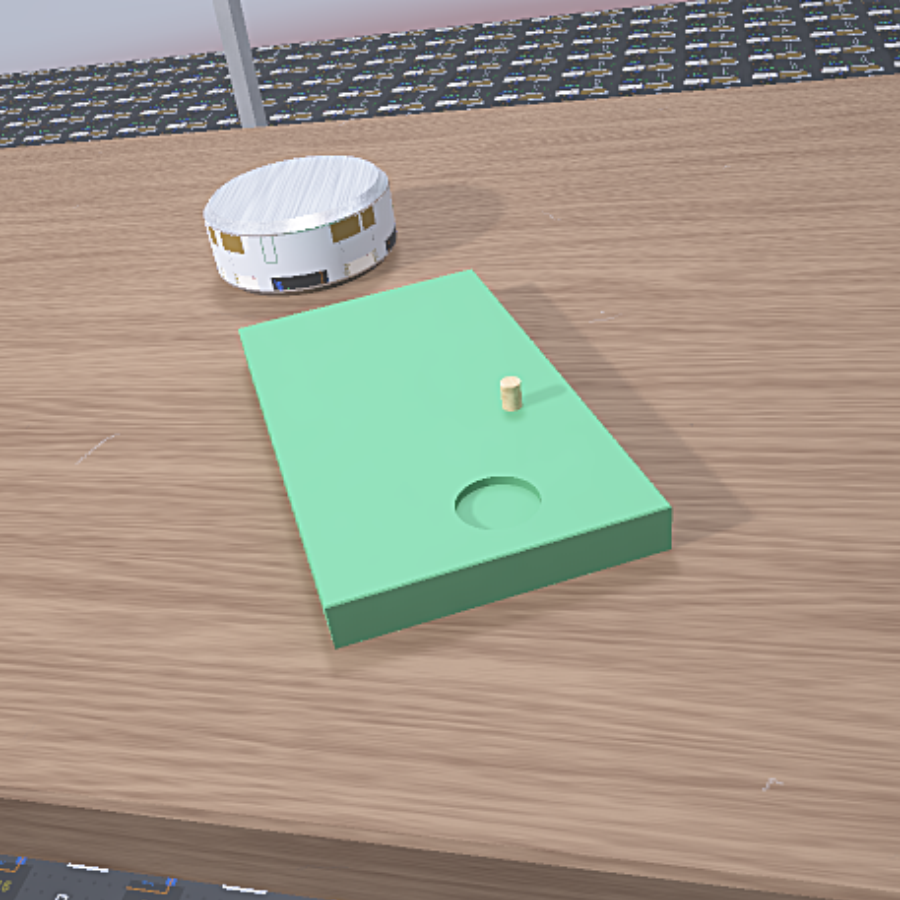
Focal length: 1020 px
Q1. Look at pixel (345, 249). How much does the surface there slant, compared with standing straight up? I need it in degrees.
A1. 0 degrees

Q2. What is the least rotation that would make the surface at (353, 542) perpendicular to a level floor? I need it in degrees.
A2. 90 degrees

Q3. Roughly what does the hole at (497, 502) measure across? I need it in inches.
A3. 1.0 inches

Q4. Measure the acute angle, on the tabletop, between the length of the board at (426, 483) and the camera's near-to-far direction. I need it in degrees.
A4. 13 degrees

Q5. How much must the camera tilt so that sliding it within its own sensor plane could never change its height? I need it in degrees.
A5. 55 degrees

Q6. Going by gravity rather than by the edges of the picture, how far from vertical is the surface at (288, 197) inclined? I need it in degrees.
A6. 90 degrees

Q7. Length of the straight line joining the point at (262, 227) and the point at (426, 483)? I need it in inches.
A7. 7.2 inches

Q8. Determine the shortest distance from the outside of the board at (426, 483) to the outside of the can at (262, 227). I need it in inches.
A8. 1.7 inches

